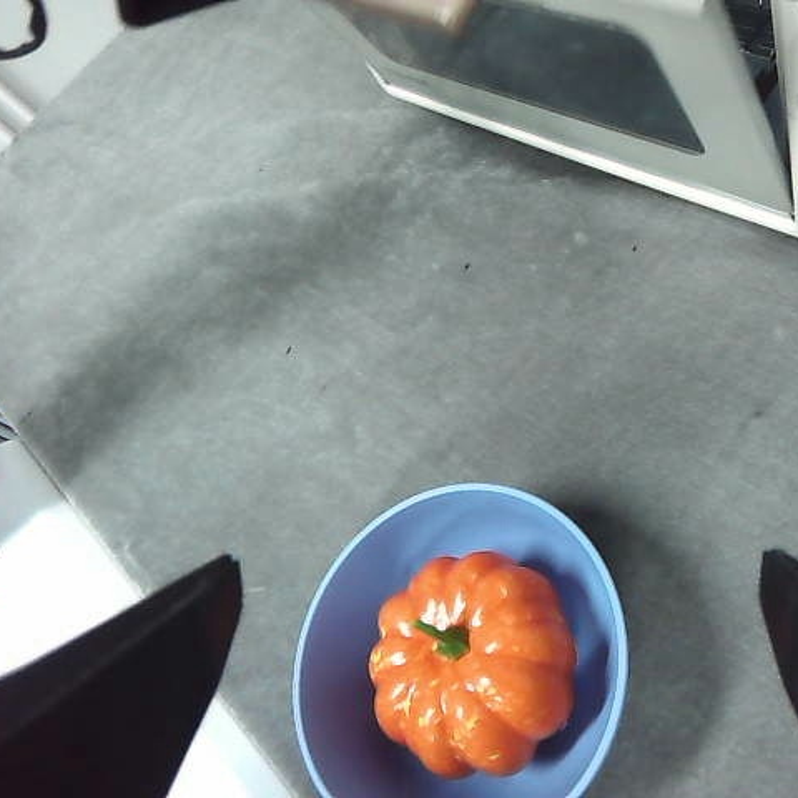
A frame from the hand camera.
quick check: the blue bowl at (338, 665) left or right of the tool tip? left
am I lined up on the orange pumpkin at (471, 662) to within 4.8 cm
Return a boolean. false
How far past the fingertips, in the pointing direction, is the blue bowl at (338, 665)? 14.6 cm
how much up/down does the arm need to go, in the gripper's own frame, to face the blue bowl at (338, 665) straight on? down 14.4 cm
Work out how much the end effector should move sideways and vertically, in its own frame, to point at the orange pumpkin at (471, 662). left 1.1 cm; down 11.6 cm
